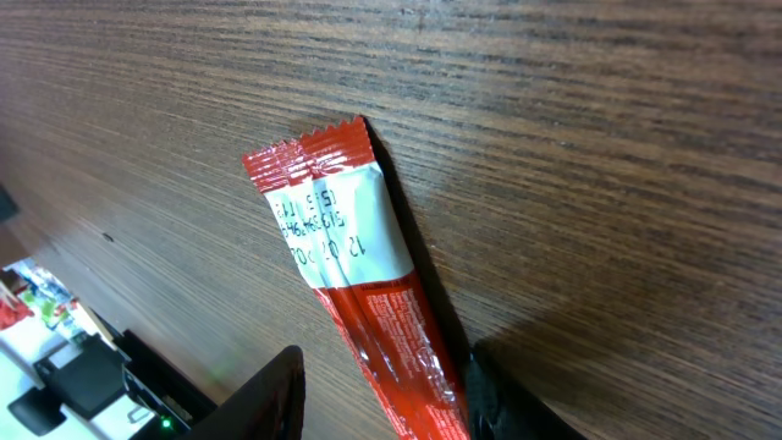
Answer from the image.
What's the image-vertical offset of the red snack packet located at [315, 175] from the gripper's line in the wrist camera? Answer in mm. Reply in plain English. Jog 46 mm up.
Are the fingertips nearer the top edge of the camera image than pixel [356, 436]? Yes.
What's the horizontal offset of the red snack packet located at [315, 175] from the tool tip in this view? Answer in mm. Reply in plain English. Estimate: 14 mm left.
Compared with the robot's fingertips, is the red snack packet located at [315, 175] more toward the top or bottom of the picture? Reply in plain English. The red snack packet located at [315, 175] is nearer the top of the picture than the robot's fingertips.
